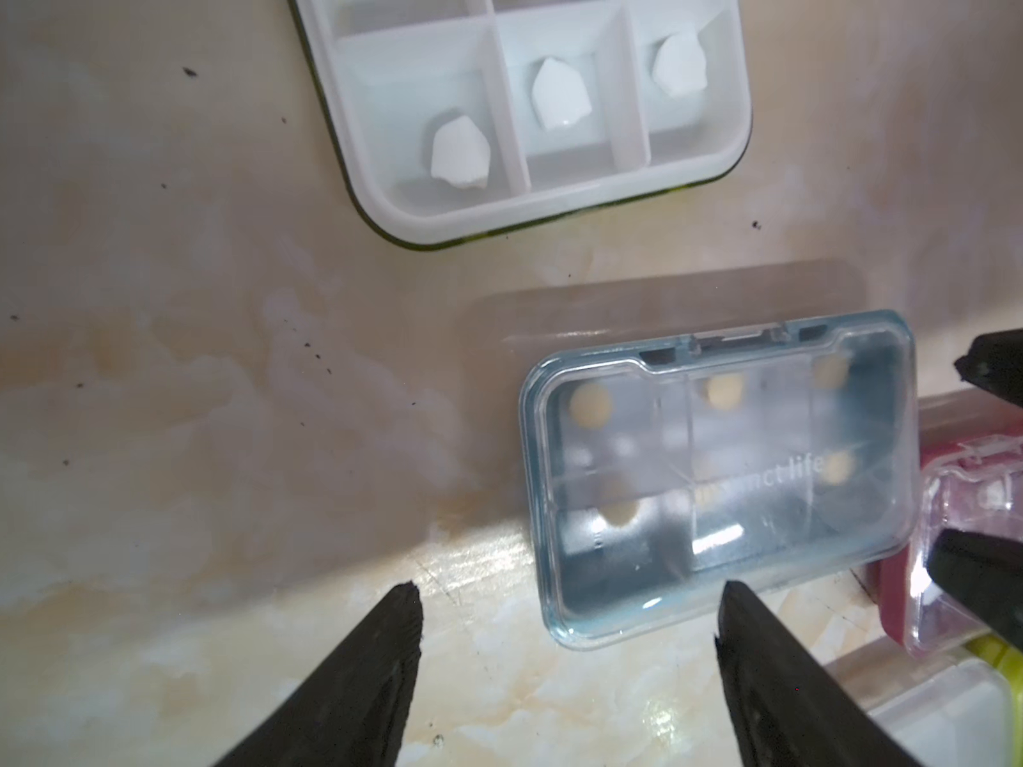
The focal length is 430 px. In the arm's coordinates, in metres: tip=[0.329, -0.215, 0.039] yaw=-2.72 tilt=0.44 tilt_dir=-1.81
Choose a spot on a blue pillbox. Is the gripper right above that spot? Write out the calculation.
Blue pillbox: pixel (717, 465)
Going straight down, the gripper lands at: (550, 590)
Error right in the image ≈ 0.050 m
Error up in the image ≈ 0.023 m
Image right, in the arm's axes = (cos(yaw), sin(yaw)) = (cos(-2.72), sin(-2.72)) = (-0.912, -0.409)
Image up, in the arm's axes = (-sin(yaw), cos(yaw)) = (0.409, -0.912)
Move = error right × image right + error up × image up = 0.050 × (-0.912, -0.409) + 0.023 × (0.409, -0.912) = (-0.036, -0.041) m
New position = tip + move = (0.329, -0.215) + (-0.036, -0.041) = (0.293, -0.256) m
Length of the move = √((-0.036)² + (-0.041)²) = 0.055 m
Lined up (within 0.02 m)? 0.055 ≥ 0.02, so no
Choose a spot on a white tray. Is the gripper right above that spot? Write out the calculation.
White tray: pixel (529, 112)
Going straight down, the gripper lands at: (550, 590)
Error right in the image ≈ -0.002 m
Error up in the image ≈ 0.106 m
Image right, in the arm's axes = (cos(yaw), sin(yaw)) = (cos(-2.72), sin(-2.72)) = (-0.912, -0.409)
Image up, in the arm's axes = (-sin(yaw), cos(yaw)) = (0.409, -0.912)
Move = error right × image right + error up × image up = -0.002 × (-0.912, -0.409) + 0.106 × (0.409, -0.912) = (0.045, -0.096) m
New position = tip + move = (0.329, -0.215) + (0.045, -0.096) = (0.374, -0.311) m
Length of the move = √(0.045² + (-0.096)²) = 0.106 m
Lined up (within 0.02 m)? 0.106 ≥ 0.02, so no
